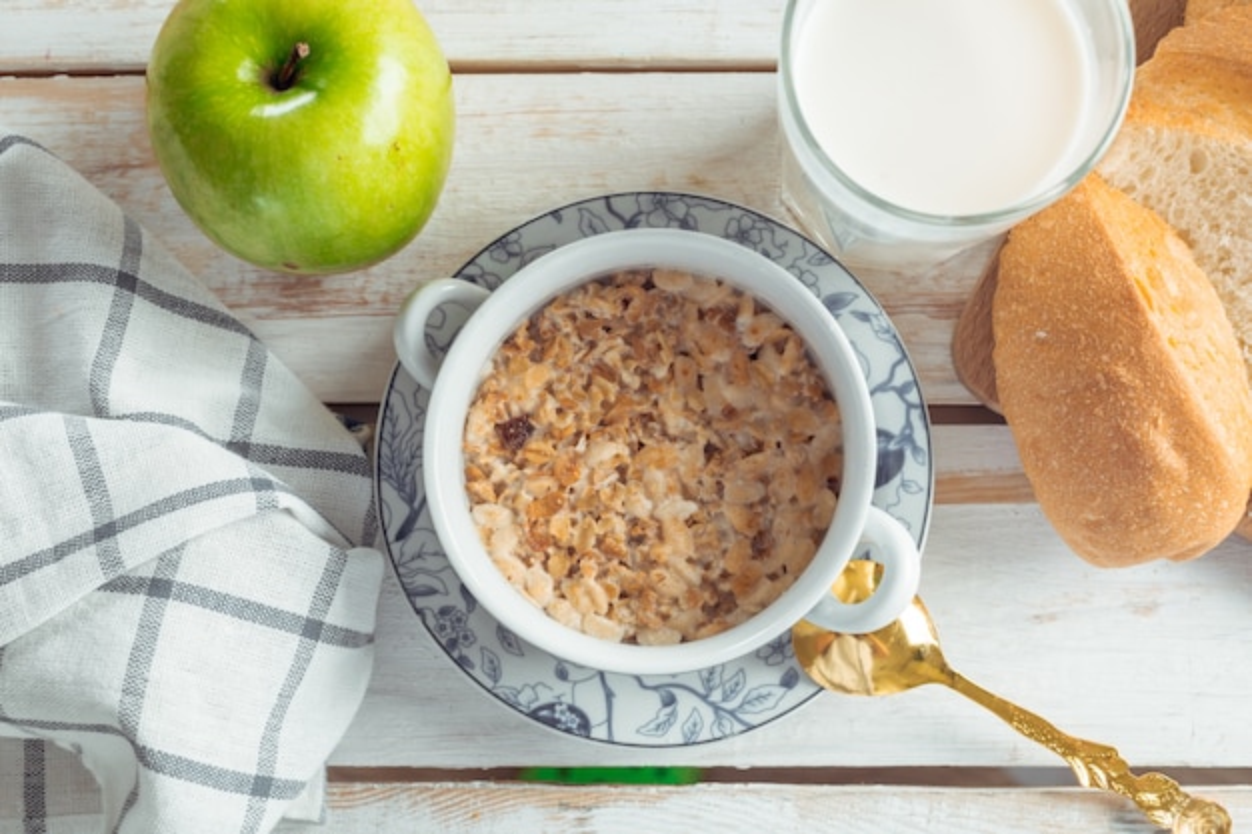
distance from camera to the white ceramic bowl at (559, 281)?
roughly 0.526 m
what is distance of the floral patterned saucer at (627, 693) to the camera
roughly 0.542 m
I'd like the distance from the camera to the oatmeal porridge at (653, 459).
roughly 0.533 m
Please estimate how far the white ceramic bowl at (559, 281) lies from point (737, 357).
roughly 0.051 m
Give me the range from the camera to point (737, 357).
roughly 0.532 m
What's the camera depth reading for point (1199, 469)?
roughly 0.524 m
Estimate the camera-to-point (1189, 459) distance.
roughly 0.525 m
